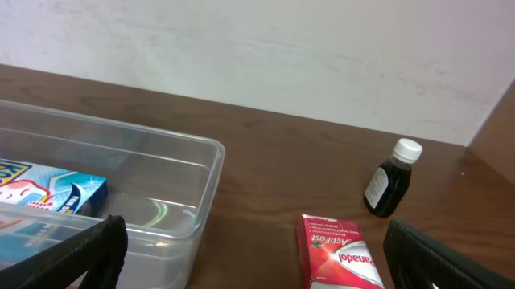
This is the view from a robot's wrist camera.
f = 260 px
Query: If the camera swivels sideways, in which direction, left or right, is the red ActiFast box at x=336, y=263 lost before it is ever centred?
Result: left
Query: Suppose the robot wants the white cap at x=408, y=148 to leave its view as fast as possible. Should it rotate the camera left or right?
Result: left
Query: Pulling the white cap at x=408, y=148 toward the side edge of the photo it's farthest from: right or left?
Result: left
